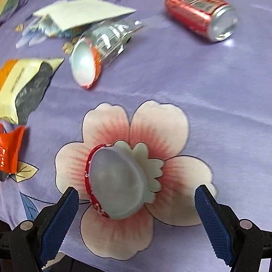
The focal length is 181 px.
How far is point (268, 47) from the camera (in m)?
0.18
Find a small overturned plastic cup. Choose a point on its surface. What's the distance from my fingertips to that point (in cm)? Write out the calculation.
Where the fingertips would meet: at (138, 191), depth ~ 12.9 cm
Small overturned plastic cup: at (117, 184), depth ~ 15.7 cm
Ahead = object depth - fingertip depth = 15.7 - 12.9 = 2.8 cm
Right of the fingertips ~ -1.8 cm
Down from the fingertips ~ 0.1 cm
Straight-line distance = sqrt(ahead**2 + right**2 + down**2) = sqrt(2.8**2 + (-1.8)**2 + 0.1**2) = 3.3 cm
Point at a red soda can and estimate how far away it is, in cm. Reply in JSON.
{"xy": [201, 12], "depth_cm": 15.9}
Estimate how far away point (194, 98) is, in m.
0.18
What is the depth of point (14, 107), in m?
0.20
